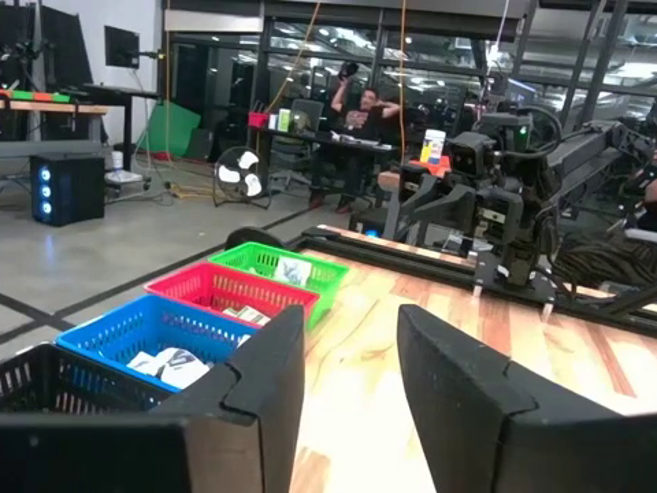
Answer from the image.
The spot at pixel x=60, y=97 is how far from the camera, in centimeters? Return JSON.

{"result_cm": 322.3}

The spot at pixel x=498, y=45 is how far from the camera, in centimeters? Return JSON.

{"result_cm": 390.1}

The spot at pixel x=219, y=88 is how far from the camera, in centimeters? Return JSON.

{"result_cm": 500.2}

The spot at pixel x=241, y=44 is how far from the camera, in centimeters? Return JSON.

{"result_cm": 482.5}

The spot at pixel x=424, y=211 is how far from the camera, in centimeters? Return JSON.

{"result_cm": 56.7}

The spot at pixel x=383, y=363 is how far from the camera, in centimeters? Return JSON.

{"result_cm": 48.1}

